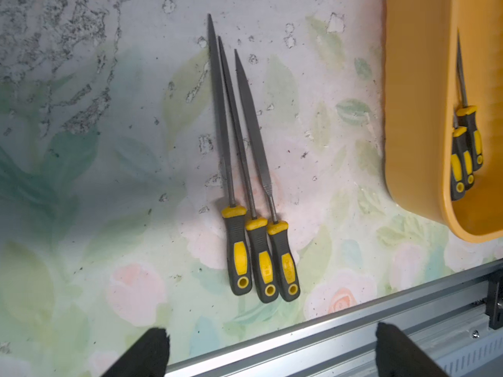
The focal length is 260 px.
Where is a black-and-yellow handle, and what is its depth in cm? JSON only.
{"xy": [288, 278], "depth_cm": 19.4}
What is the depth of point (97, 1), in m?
0.139
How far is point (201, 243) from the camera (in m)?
0.179
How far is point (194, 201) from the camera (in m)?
0.174
